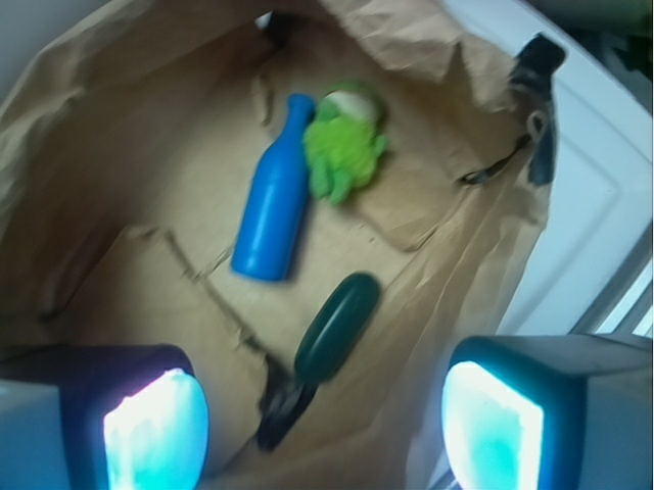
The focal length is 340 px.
Checking: how far is the plastic pickle @ 337,327 from my camera right now (inches)? Return JSON.
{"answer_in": 7.5}
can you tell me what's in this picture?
a few items, including a blue bottle-like object, a fuzzy green toy and a dark green oblong thing, are lying on crumpled brown paper, with two glowing gripper fingers at the bottom.
The spot at pixel 129,29 from the plastic pickle @ 337,327, distance (inches)? Return JSON.
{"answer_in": 6.9}
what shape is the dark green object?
long with rounded ends
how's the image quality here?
a bit blurry and dim, with bright cyan glare
Distance of the spot at pixel 191,49 from camera < 4 in? Return JSON.
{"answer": false}
How much distance separates the camera from the spot at pixel 113,132 (inches)? Return JSON.
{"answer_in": 7.9}
